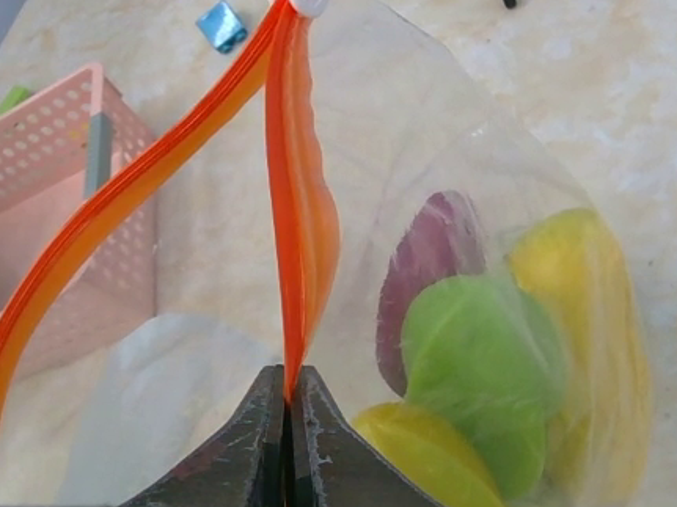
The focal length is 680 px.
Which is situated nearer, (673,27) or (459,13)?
(673,27)

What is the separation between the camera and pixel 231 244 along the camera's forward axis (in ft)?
1.578

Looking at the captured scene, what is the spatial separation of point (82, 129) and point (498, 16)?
34.2cm

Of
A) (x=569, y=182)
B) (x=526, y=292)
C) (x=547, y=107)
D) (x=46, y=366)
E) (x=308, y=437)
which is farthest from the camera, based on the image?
(x=46, y=366)

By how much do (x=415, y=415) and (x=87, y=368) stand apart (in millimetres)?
355

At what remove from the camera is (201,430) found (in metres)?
0.417

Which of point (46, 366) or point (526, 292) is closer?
point (526, 292)

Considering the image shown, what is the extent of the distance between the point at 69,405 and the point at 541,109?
378 mm

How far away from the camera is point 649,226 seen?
13.97 inches

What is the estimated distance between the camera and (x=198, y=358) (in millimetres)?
445

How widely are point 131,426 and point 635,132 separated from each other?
35.7 cm

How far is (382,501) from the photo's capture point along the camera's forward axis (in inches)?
3.01

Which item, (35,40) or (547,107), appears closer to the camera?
(547,107)

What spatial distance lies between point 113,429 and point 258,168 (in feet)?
0.695

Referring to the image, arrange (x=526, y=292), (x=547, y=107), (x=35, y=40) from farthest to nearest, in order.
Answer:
(x=35, y=40) → (x=547, y=107) → (x=526, y=292)

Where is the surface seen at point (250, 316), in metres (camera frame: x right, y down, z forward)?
(-0.058, 0.041, 0.443)

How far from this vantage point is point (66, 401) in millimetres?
482

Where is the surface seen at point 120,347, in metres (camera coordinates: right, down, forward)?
(-0.157, 0.068, 0.478)

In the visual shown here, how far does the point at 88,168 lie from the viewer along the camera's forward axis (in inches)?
18.51

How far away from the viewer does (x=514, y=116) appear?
1.394 feet

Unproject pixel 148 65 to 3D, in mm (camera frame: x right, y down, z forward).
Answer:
(-181, -179, 645)

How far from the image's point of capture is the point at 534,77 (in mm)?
433

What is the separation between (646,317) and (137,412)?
31.5 cm
